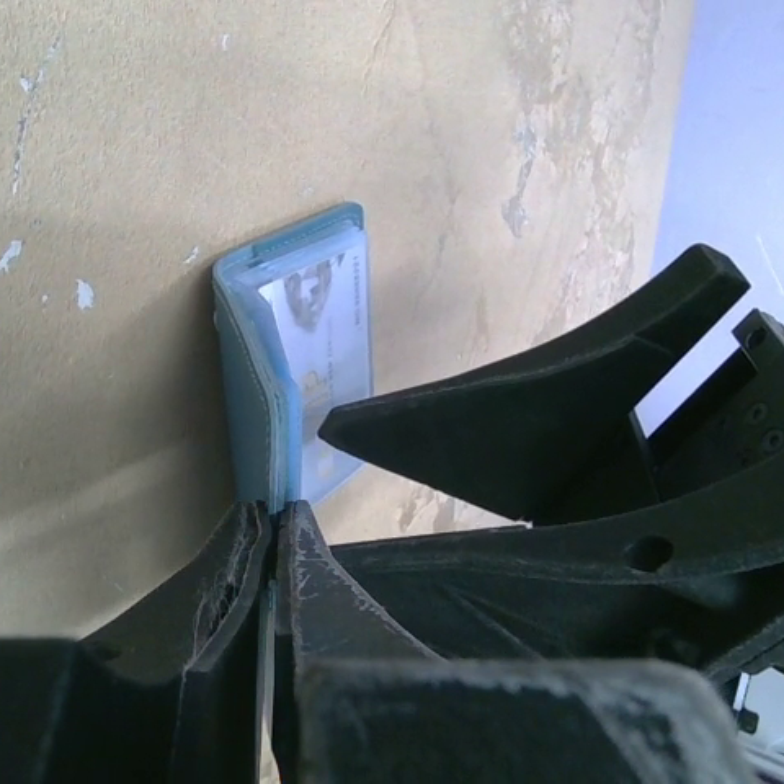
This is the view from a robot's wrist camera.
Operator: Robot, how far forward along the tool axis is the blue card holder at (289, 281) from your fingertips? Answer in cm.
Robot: ~8.8 centimetres
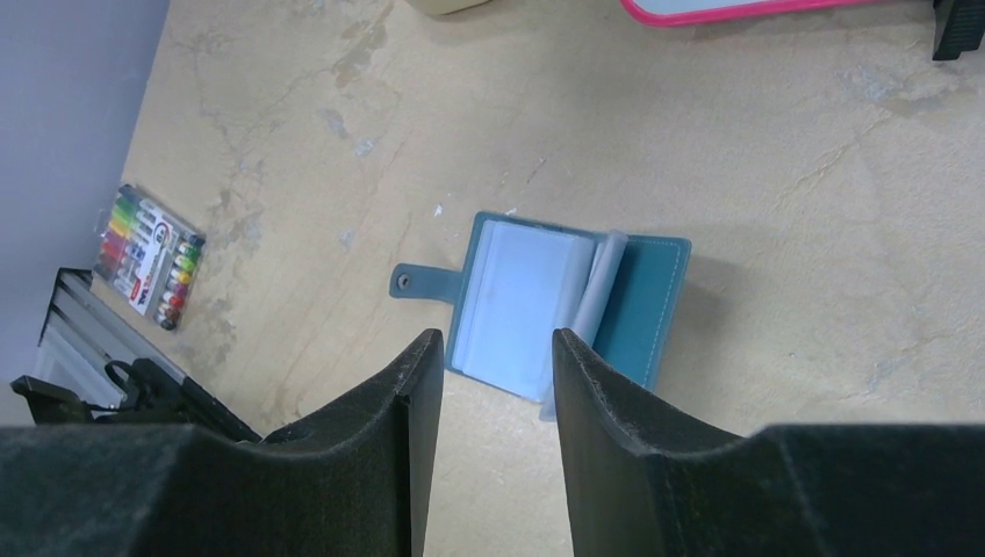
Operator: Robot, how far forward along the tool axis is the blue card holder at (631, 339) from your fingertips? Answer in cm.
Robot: ~4.2 centimetres
